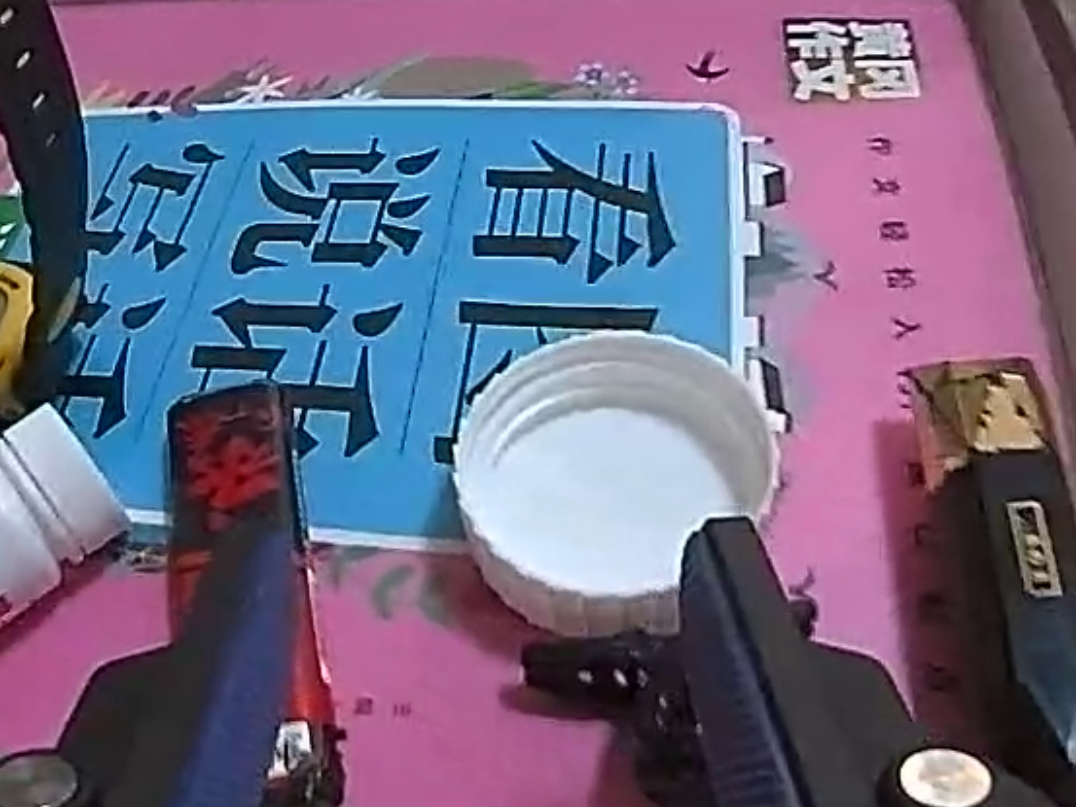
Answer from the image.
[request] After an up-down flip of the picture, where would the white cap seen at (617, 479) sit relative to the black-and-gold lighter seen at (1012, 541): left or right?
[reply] left
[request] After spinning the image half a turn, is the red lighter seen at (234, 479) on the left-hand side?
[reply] no
